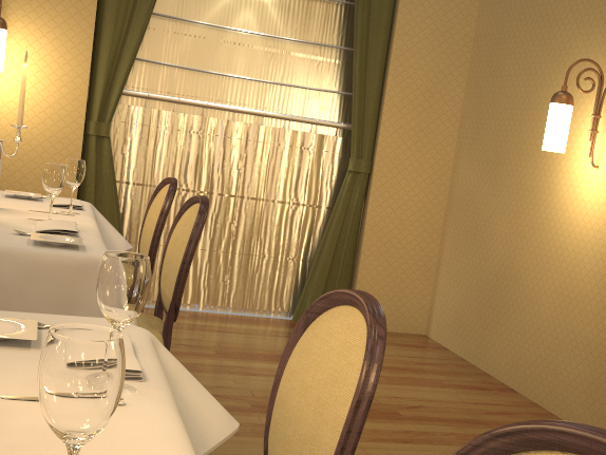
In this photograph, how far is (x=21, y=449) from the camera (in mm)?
1234

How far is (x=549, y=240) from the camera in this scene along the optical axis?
16.4ft

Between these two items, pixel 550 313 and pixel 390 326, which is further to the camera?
pixel 390 326

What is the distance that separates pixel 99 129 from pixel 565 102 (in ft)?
9.07

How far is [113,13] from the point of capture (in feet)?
18.5

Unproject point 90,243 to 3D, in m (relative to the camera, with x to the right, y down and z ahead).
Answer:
(-0.72, 0.06, 3.22)

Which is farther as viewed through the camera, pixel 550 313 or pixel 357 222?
pixel 357 222

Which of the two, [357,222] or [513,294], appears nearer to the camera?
[513,294]

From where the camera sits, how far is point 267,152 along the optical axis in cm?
618

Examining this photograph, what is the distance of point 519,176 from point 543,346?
1.04 m

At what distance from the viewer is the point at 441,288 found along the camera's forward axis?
6257 mm

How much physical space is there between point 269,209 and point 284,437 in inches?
177

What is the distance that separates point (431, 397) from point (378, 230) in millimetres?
1724

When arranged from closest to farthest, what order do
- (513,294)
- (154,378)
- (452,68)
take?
(154,378) → (513,294) → (452,68)

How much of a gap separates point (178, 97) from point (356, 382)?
4643mm

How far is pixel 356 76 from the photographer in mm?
6113

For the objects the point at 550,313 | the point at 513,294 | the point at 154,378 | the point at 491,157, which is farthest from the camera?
the point at 491,157

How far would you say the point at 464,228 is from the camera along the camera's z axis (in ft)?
19.8

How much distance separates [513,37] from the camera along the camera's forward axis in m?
5.70

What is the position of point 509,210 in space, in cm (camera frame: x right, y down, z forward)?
(121, -10, 548)

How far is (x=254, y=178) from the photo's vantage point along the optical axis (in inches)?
243

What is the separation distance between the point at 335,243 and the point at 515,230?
1.30 meters

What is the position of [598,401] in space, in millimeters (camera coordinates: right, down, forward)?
(1415, 834, 4403)
